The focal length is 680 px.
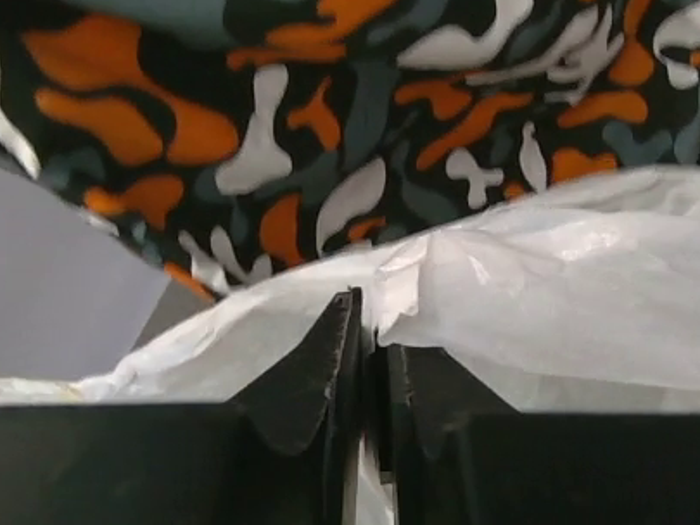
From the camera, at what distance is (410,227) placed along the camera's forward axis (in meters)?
0.332

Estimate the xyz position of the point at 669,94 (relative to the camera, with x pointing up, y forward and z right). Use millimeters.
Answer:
(84, 326, 160)

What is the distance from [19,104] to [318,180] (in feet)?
0.413

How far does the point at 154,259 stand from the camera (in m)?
0.210

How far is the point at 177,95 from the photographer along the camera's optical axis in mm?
208

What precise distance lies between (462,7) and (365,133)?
0.070m

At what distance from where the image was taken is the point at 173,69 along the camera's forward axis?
0.693 feet

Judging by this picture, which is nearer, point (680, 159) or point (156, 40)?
point (156, 40)

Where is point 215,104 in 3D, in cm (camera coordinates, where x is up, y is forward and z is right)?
(5.1, 21.9, -4.3)

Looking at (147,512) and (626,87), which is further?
(626,87)

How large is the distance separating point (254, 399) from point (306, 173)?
182 millimetres

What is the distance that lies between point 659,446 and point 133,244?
18.9cm

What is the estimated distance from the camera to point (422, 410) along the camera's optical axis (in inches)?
3.29

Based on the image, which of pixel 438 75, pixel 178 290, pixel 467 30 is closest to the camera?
pixel 467 30

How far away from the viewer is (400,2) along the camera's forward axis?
214mm

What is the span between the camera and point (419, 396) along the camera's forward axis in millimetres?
89

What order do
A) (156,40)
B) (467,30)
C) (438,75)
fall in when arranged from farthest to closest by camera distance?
(438,75), (467,30), (156,40)

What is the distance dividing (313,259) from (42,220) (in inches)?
17.08

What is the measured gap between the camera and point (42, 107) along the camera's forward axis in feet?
0.565

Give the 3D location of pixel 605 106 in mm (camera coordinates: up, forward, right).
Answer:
(84, 352, 137)

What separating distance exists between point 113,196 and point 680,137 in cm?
26.3

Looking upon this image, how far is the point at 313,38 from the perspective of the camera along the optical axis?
210mm

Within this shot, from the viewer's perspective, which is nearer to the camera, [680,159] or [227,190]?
[227,190]
